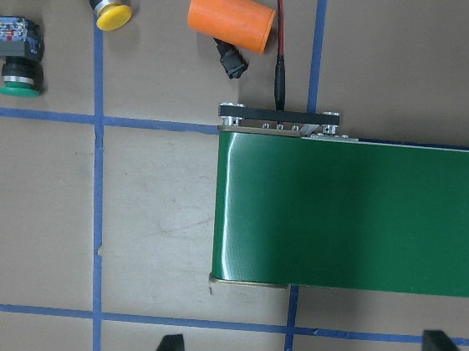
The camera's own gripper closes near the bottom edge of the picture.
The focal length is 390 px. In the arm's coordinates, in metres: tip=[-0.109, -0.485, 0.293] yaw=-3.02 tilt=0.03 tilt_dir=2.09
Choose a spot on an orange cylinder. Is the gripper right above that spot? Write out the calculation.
Orange cylinder: at (240, 22)
Going straight down, the gripper lands at: (281, 226)
Error right in the picture ≈ -0.035 m
Error up in the picture ≈ 0.201 m
Picture right, in the arm's axes = (cos(yaw), sin(yaw)) = (cos(-3.02), sin(-3.02)) = (-0.993, -0.121)
Picture up, in the arm's axes = (-sin(yaw), cos(yaw)) = (0.121, -0.993)
Move = error right * picture right + error up * picture up = -0.035 * (-0.993, -0.121) + 0.201 * (0.121, -0.993) = (0.059, -0.195) m
Target = tip + move = (-0.109, -0.485) + (0.059, -0.195) = (-0.050, -0.680) m
Length of the move = sqrt(0.059^2 + (-0.195)^2) = 0.204 m
Lined up (within 0.02 m)? 0.204 >= 0.02, so no
